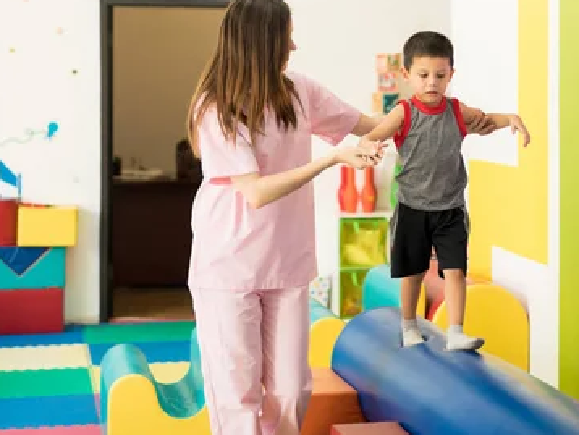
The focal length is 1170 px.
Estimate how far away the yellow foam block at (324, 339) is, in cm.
495.7
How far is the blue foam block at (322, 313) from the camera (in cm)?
518.2
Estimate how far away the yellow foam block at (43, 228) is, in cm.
709.4
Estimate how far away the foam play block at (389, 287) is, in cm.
571.5
